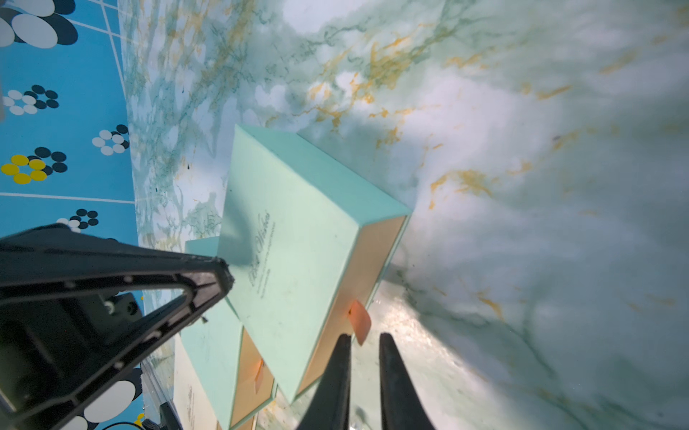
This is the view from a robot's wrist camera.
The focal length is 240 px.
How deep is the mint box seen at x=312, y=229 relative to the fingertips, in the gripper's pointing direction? I'd say 0.5 inches.
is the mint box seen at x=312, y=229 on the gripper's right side nope
